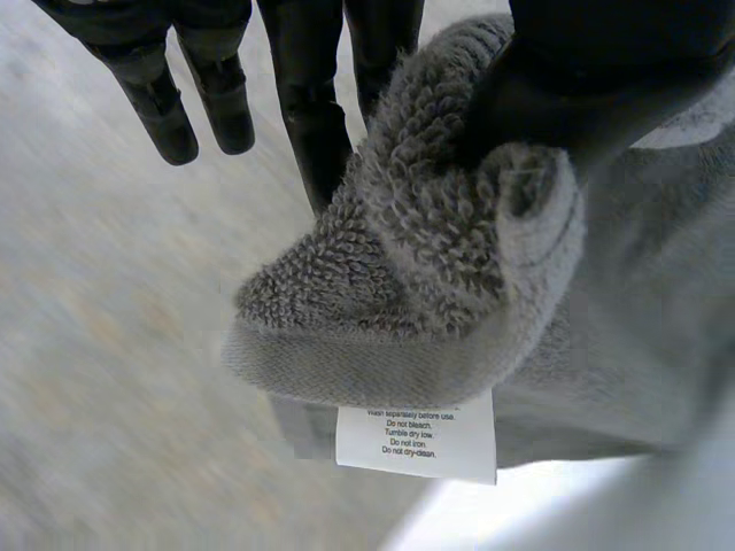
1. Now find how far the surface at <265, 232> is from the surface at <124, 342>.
The direct distance between the surface at <124, 342> and the surface at <265, 232> works out to 22.3 cm.
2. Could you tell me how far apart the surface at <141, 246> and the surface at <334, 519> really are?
The distance of the surface at <141, 246> from the surface at <334, 519> is about 42.4 cm.
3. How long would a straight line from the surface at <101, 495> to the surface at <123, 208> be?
Going straight from the surface at <101, 495> to the surface at <123, 208> covers 34.1 cm.
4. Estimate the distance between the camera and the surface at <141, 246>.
In this image, the depth of the surface at <141, 246> is roughly 56.9 cm.
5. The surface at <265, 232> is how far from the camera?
The distance from the camera to the surface at <265, 232> comes out to 62.2 cm.
